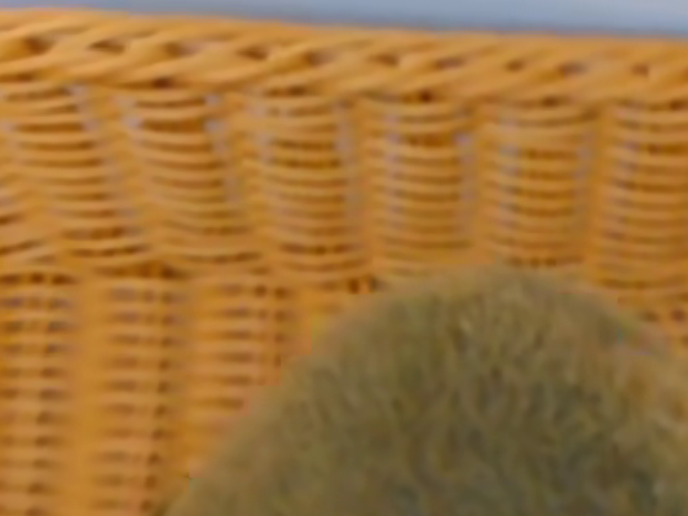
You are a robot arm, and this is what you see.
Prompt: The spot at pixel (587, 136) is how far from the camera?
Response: The camera sees the spot at pixel (587, 136) at a depth of 225 millimeters.

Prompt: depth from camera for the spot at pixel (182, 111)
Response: From the lens, the spot at pixel (182, 111) is about 227 millimeters away.

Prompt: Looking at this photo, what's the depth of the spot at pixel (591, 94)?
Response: The z-distance from the camera to the spot at pixel (591, 94) is 217 millimeters.

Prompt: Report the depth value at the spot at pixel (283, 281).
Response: The distance between the camera and the spot at pixel (283, 281) comes out to 260 millimeters.

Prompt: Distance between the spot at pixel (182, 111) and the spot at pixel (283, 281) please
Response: A straight line from the spot at pixel (182, 111) to the spot at pixel (283, 281) would be 50 millimeters long.

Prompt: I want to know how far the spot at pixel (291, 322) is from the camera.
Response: The z-distance from the camera to the spot at pixel (291, 322) is 259 millimeters.

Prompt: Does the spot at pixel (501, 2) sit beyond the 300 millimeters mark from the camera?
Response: No.

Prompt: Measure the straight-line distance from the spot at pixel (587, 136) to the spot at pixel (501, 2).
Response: Straight-line distance, the spot at pixel (587, 136) to the spot at pixel (501, 2): 31 millimeters.

